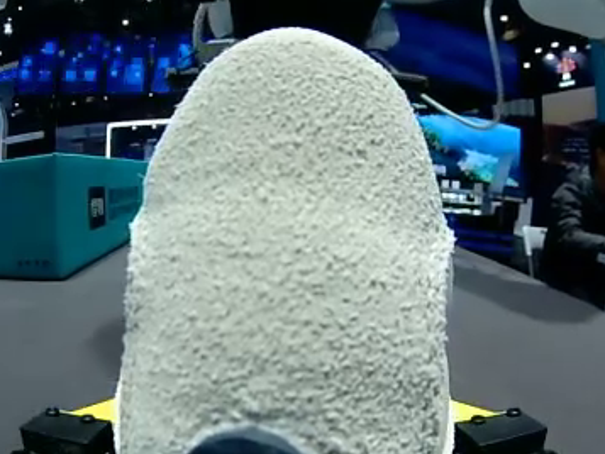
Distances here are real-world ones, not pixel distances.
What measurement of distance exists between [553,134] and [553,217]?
12.172ft

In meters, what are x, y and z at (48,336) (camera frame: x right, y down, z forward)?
(-0.185, 0.074, 0.204)

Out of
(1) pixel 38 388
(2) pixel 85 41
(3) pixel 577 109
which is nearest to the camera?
(1) pixel 38 388

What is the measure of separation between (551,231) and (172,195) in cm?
157.4

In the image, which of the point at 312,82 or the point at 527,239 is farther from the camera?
the point at 527,239

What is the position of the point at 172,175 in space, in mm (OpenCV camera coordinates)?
(-25, -10, 67)

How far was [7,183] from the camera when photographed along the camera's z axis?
303 mm

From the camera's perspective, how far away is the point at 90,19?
410.1cm

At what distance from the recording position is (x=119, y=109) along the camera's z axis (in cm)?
462.4

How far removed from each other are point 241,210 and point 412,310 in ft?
0.114

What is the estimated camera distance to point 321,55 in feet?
0.234

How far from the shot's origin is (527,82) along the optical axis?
4.032 metres

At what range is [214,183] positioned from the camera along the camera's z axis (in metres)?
0.065

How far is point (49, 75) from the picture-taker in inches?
162.25

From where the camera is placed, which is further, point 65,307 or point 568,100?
point 568,100

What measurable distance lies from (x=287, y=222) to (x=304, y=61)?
0.035 m

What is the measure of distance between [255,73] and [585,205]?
1.575m

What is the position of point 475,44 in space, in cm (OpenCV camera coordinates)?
(201.6, -220.9, 350.1)

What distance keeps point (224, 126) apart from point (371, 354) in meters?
0.050

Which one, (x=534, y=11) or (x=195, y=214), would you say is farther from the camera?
(x=534, y=11)

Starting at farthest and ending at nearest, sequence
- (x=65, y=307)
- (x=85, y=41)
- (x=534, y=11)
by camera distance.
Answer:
1. (x=85, y=41)
2. (x=534, y=11)
3. (x=65, y=307)

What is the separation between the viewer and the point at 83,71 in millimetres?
4290

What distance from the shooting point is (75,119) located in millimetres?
4415
